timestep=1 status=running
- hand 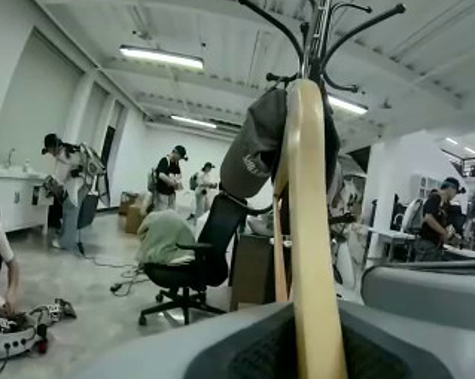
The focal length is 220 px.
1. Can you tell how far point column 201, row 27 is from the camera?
around 2.55 metres
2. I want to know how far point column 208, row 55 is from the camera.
around 3.19 metres
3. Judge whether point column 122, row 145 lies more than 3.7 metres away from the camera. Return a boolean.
true
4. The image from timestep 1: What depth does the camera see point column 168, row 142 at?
around 5.46 metres
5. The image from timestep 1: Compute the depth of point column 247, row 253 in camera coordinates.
around 1.73 metres
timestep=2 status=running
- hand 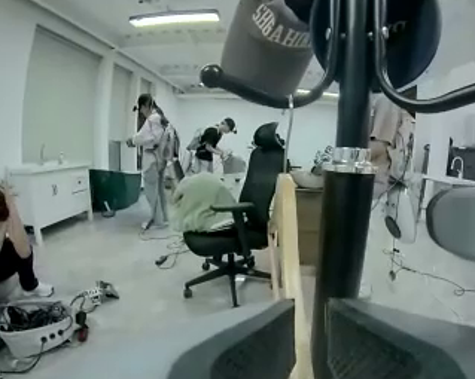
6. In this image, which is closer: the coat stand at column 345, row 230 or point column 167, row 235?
the coat stand at column 345, row 230
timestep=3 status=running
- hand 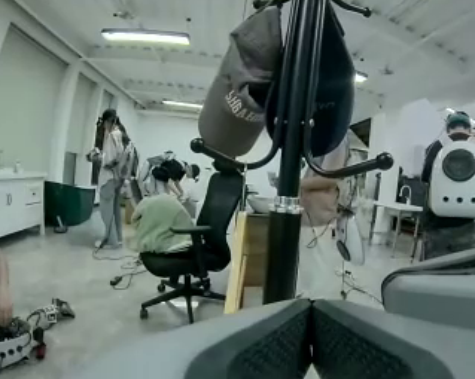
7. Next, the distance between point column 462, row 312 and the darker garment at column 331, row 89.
around 0.38 metres
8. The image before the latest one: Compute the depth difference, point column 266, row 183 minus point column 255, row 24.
around 1.29 metres
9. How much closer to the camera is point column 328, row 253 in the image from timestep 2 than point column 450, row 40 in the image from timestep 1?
1.14 metres
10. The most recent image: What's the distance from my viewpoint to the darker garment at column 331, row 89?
around 0.34 metres
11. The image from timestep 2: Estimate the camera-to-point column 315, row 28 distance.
around 0.20 metres
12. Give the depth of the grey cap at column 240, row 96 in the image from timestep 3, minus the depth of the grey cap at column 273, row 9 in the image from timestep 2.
0.14 metres
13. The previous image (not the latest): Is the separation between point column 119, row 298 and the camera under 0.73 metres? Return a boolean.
false
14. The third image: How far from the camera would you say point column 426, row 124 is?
around 3.22 metres
